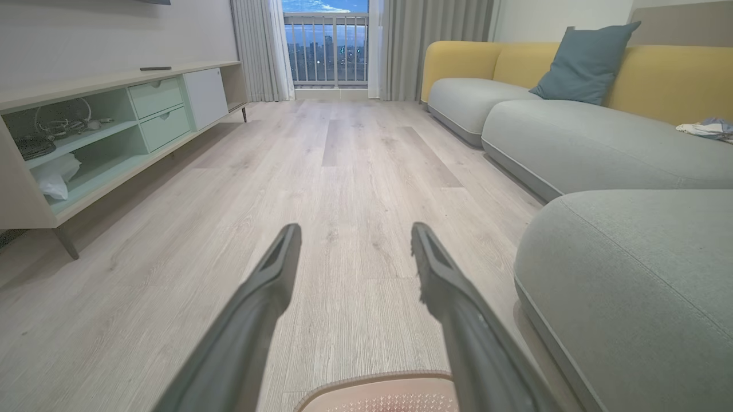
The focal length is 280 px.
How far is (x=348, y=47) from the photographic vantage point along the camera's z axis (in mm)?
3457

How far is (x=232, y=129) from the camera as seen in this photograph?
225.3cm

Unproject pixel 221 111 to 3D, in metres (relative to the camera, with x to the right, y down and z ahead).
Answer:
(-0.959, -0.578, 1.884)

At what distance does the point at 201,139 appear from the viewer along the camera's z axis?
6.647ft

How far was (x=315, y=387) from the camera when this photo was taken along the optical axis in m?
0.559

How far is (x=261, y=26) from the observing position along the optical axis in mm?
3028

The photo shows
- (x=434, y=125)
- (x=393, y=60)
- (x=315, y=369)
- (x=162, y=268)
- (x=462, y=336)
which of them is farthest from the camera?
(x=393, y=60)

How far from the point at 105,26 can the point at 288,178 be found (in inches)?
46.01

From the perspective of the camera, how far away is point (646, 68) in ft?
4.132

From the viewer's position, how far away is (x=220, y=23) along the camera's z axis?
8.781 feet

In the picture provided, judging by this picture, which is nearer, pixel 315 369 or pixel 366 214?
pixel 315 369

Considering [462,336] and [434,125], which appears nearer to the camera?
[462,336]

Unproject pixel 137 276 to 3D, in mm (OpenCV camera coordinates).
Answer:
(-682, 240, 826)

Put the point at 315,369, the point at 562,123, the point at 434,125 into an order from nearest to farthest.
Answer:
the point at 315,369, the point at 562,123, the point at 434,125

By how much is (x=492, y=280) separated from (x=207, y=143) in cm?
196.0

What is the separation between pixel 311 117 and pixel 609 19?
7.736 feet

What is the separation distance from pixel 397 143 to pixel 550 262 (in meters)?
1.531

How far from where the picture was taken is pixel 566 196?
0.570 meters

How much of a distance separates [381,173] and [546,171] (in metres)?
0.755

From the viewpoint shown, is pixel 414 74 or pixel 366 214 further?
pixel 414 74

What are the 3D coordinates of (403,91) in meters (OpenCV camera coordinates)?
(0.493, -1.335, 3.523)

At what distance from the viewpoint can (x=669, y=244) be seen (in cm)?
38.8

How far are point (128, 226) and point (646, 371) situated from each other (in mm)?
1474
